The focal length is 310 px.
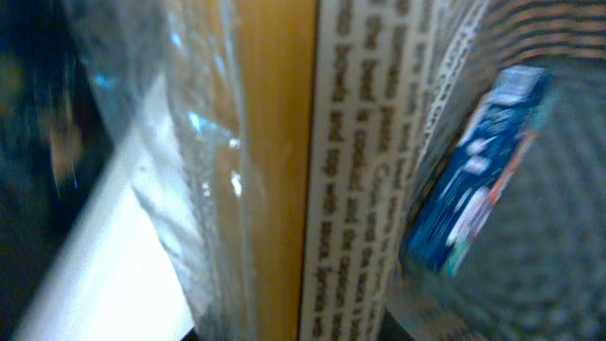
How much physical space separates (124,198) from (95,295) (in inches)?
4.56

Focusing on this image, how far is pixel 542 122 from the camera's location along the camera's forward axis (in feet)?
1.301

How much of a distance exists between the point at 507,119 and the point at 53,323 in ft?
1.841

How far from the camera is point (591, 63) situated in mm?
383

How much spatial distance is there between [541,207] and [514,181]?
44 millimetres

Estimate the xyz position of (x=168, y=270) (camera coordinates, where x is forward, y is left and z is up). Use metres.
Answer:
(0.386, 0.172, -0.125)

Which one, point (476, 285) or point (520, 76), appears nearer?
point (520, 76)

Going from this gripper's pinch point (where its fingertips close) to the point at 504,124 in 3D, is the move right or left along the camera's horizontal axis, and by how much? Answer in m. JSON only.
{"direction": "right", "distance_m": 0.239}

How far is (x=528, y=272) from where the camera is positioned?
0.368 m

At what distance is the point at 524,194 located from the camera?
39.4 centimetres

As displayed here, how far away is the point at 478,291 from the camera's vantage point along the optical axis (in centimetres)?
39.3

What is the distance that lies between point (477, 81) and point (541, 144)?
116 millimetres

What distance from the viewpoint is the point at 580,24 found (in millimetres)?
343

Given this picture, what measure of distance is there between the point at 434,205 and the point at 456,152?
0.246ft

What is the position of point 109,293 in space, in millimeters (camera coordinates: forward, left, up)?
(349, 223, -139)

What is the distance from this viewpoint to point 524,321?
1.169ft

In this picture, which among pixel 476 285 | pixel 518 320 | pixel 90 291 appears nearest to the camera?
pixel 90 291

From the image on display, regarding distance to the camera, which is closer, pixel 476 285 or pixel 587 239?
pixel 587 239

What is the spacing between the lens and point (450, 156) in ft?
1.310

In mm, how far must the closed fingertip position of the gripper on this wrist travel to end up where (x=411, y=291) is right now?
355

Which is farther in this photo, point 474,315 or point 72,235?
point 474,315

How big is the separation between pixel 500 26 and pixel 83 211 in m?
0.545

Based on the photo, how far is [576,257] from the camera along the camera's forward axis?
13.63 inches

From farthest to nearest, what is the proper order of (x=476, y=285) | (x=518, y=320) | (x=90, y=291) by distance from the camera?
(x=476, y=285) > (x=518, y=320) > (x=90, y=291)

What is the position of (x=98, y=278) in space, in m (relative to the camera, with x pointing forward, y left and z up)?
(0.335, 0.227, -0.117)

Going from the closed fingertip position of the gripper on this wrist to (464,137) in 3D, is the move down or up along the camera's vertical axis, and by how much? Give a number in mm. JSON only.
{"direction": "up", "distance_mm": 77}

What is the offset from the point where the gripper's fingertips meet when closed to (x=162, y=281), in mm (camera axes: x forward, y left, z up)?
(292, 179, -106)
